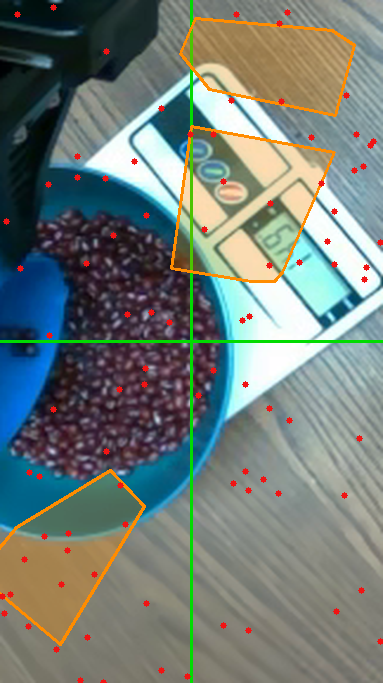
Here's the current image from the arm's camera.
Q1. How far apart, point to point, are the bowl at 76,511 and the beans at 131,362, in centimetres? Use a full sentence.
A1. The distance separating the bowl at 76,511 and the beans at 131,362 is roughly 7.6 centimetres.

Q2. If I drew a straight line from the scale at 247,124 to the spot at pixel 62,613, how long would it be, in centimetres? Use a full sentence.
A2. The distance separating the scale at 247,124 and the spot at pixel 62,613 is roughly 30.1 centimetres.

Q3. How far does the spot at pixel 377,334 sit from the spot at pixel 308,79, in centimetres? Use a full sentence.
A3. The actual distance between the spot at pixel 308,79 and the spot at pixel 377,334 is close to 13.6 centimetres.

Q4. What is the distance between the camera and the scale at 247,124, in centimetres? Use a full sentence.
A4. The estimated depth of the scale at 247,124 from the camera is 39.2 centimetres.

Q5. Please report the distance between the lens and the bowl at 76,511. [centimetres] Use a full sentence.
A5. Relative to the camera, the bowl at 76,511 sits at a depth of 36.0 centimetres.

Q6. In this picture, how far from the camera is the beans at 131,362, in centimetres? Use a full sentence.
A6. The camera is separated from the beans at 131,362 by 37.8 centimetres.

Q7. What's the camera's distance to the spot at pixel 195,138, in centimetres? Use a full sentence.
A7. Looking through the camera, the spot at pixel 195,138 is about 39.6 centimetres away.

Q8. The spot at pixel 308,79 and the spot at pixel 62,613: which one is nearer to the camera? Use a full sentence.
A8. In the comparison between the spot at pixel 308,79 and the spot at pixel 62,613, the closer to the camera is the spot at pixel 308,79.

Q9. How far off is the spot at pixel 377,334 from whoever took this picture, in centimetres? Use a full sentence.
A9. The spot at pixel 377,334 lies at roughly 40.4 centimetres from the camera.

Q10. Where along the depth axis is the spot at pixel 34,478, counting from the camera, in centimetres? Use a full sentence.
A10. From where the picture was taken, the spot at pixel 34,478 is about 38.1 centimetres away.

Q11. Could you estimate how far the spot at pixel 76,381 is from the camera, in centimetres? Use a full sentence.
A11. The scene depth at the spot at pixel 76,381 is 38.6 centimetres.

